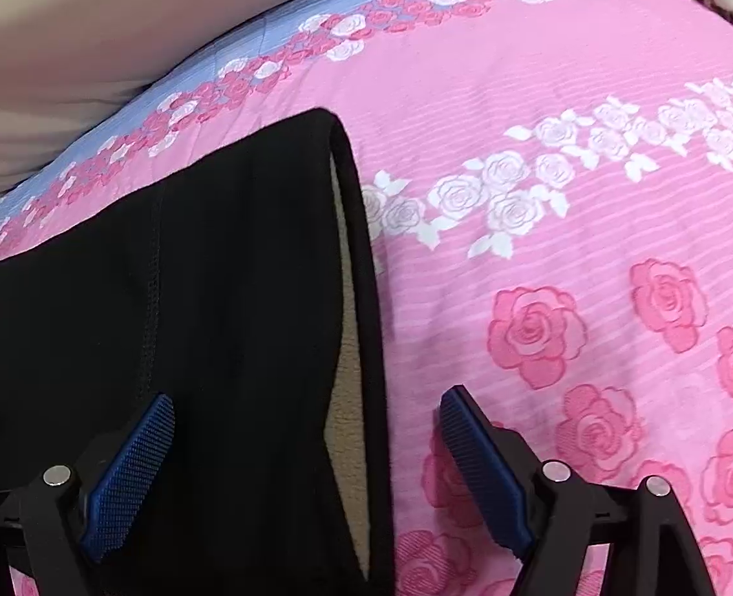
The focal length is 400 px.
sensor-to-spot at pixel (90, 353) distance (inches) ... 5.2
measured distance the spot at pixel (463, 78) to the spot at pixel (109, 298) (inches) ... 9.0
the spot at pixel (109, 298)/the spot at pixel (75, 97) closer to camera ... spot at pixel (109, 298)
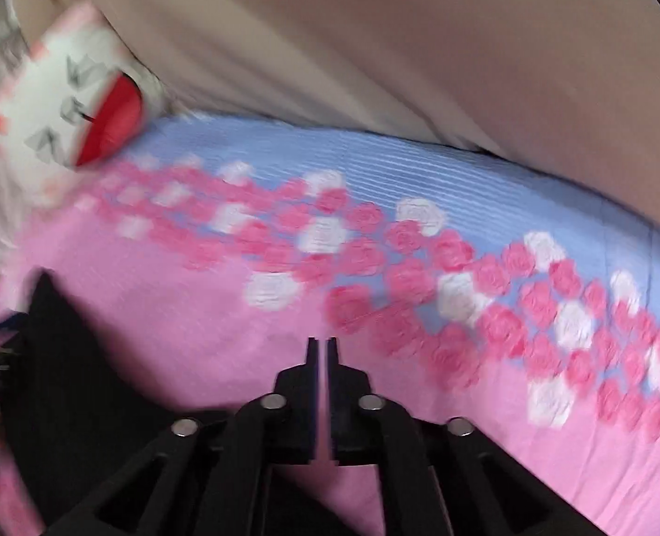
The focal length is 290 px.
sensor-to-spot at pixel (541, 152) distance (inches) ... 6.9
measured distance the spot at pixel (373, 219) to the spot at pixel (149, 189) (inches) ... 13.7
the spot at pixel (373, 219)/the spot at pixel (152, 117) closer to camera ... spot at pixel (373, 219)
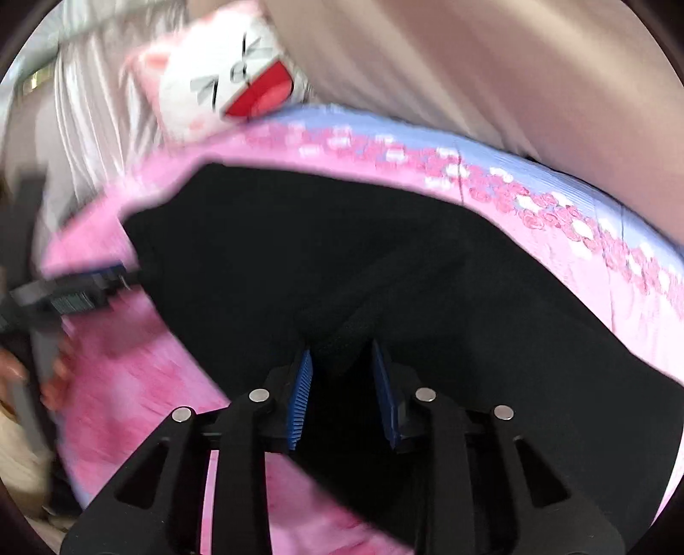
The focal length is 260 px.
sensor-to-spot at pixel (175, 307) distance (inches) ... 6.5
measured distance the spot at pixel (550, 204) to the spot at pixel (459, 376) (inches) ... 11.5
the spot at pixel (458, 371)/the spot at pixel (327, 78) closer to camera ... spot at pixel (458, 371)
